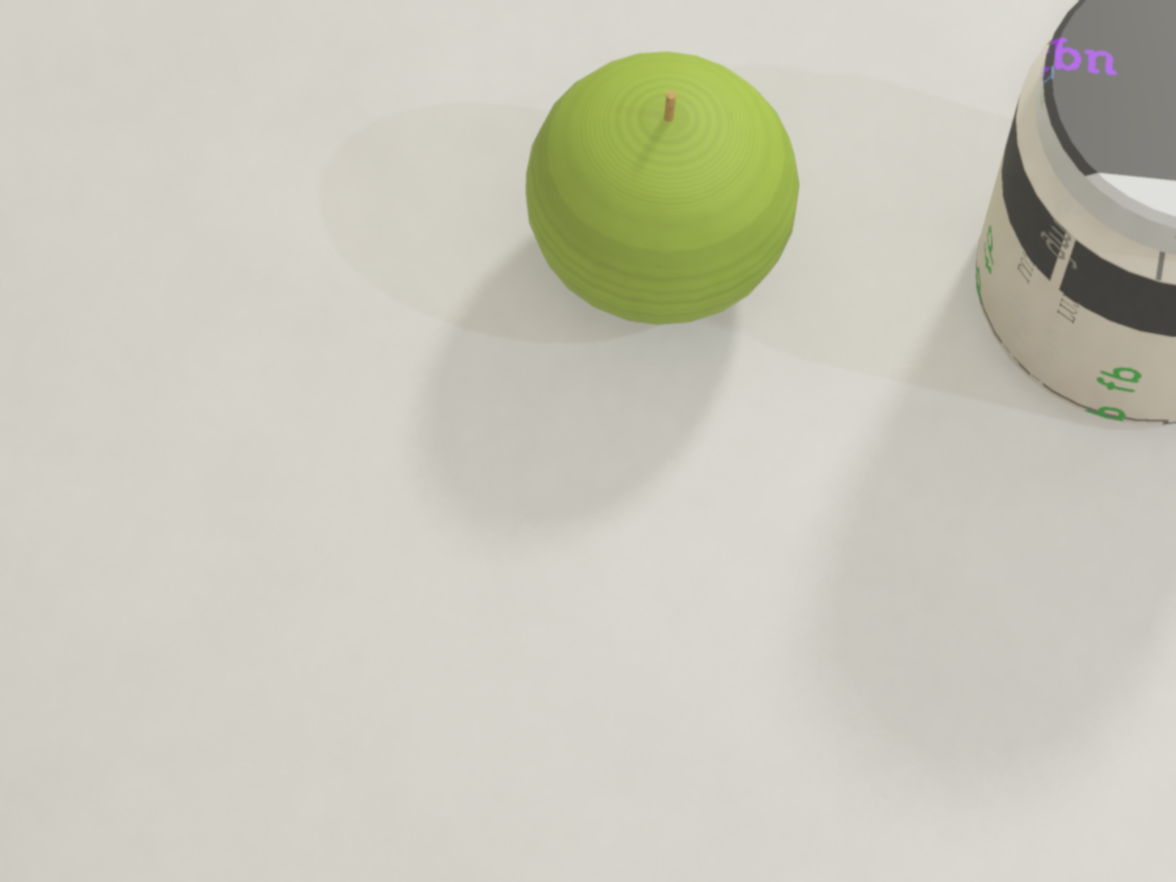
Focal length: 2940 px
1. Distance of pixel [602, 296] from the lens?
757 millimeters
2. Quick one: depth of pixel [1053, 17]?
842 millimeters
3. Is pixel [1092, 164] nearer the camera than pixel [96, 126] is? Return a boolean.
true
